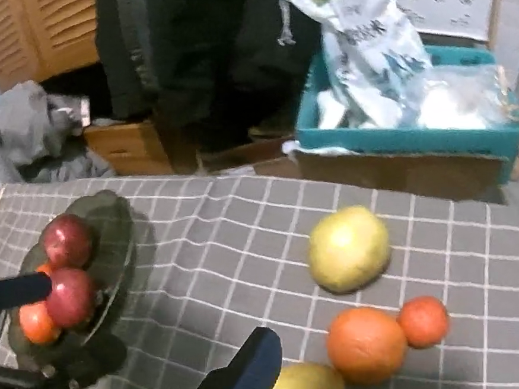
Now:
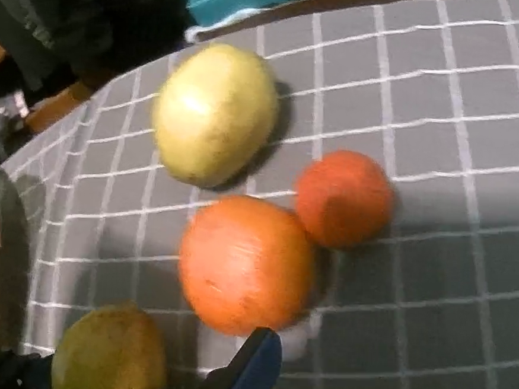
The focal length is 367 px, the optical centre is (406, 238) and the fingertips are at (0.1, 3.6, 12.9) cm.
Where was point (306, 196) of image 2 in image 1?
[408, 315]
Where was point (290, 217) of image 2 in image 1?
[398, 324]
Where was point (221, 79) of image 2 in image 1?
[370, 236]
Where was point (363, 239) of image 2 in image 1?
[429, 343]
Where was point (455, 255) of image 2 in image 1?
[473, 360]
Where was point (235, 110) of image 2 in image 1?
[374, 257]
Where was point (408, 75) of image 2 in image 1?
[462, 253]
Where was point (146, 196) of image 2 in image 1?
[276, 280]
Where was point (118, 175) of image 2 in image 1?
[250, 255]
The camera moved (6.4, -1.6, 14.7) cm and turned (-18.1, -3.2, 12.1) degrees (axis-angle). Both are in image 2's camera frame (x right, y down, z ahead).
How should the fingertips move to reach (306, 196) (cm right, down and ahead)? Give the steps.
In image 1: (408, 315)
Lens distortion: small
Corrected for the turn = (408, 315) rotated by (18.1, 3.2, -12.1) degrees = (432, 194)
Disparity in x = 432 - 306 = 126 px
Pixels from centre = 432 - 406 = 26 px
Depth = (focal length * move right - pixels from centre * move ahead) / disparity = (367 * 6.4 - 26 * 14.7) / 126 = (2348.8 - 382.2) / 126 = 1966.6 / 126 = 15.6 cm
Right of the camera ~ -4.4 cm
Down from the camera ~ -1.8 cm
Offset = (right, down, depth) - fingertips = (-4.4, -1.8, 15.6) - (0.1, 3.6, 12.9) = (-4.5, -5.4, 2.7) cm
Is that point where the fingertips would close? no
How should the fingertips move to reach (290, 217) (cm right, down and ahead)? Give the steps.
In image 1: (398, 324)
Lens distortion: small
Corrected for the turn = (398, 324) rotated by (18.1, 3.2, -12.1) degrees = (424, 205)
Disparity in x = 424 - 290 = 134 px
Pixels from centre = 424 - 406 = 18 px
Depth = (focal length * move right - pixels from centre * move ahead) / disparity = (367 * 6.4 - 18 * 14.7) / 134 = (2348.8 - 264.6) / 134 = 2084.2 / 134 = 15.6 cm
Right of the camera ~ -5.1 cm
Down from the camera ~ -0.9 cm
Offset = (right, down, depth) - fingertips = (-5.1, -0.9, 15.6) - (0.1, 3.6, 12.9) = (-5.2, -4.5, 2.7) cm
Is that point where the fingertips would close? no
